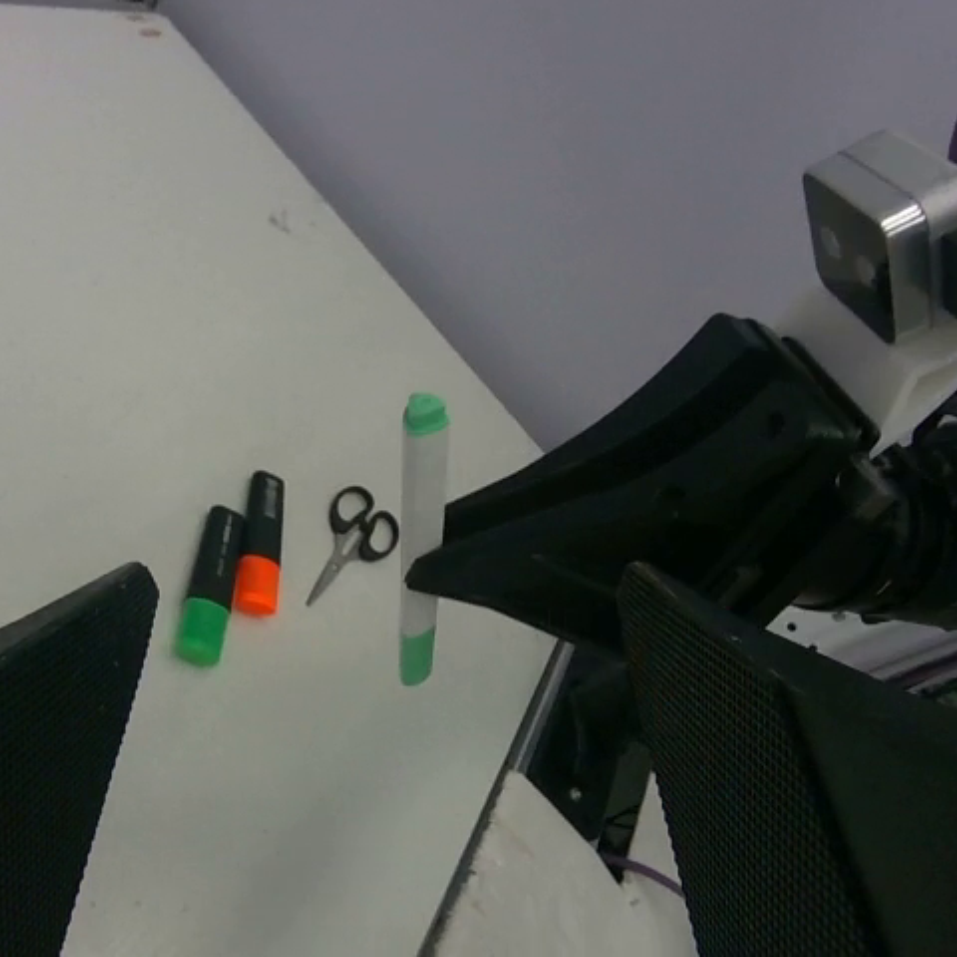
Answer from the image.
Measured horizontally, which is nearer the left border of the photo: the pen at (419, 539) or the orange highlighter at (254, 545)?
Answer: the orange highlighter
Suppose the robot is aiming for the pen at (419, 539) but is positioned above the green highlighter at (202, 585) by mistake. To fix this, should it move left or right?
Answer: right
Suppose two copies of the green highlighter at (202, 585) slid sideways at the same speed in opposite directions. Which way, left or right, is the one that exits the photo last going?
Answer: right
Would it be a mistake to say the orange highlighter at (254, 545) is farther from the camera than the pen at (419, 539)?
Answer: no
